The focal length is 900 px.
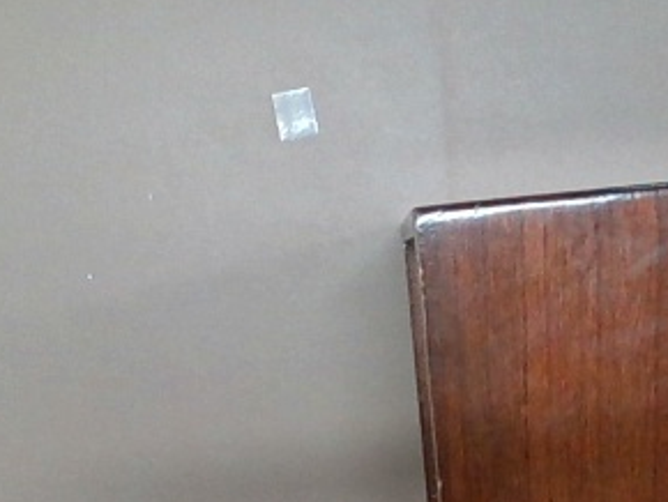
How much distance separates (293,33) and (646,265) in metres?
0.29

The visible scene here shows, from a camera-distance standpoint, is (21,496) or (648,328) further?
(21,496)

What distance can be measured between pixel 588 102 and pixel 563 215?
0.757 ft

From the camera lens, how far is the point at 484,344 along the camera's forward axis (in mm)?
356

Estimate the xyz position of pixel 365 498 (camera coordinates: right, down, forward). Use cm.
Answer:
(2.0, 16.0, 56.5)

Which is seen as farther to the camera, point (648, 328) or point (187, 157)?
point (187, 157)

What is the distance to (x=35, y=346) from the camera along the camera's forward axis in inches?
22.60

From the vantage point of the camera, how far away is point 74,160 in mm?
573

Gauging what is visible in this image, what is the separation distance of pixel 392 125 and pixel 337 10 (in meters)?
0.08

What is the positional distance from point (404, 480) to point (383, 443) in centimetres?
2.8

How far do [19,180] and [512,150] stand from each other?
310 millimetres

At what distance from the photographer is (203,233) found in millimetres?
570

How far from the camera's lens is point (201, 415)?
1.869 feet

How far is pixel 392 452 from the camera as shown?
564mm

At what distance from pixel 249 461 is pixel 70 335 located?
0.14 metres

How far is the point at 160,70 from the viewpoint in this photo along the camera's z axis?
1.874ft

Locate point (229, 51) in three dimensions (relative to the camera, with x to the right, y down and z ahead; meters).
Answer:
(-0.065, -0.121, 0.570)

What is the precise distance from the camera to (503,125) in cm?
56.4

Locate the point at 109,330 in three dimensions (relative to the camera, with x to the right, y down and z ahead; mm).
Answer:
(-144, 52, 572)

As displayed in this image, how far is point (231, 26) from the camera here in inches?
22.42

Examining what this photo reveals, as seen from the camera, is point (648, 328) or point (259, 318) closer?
point (648, 328)
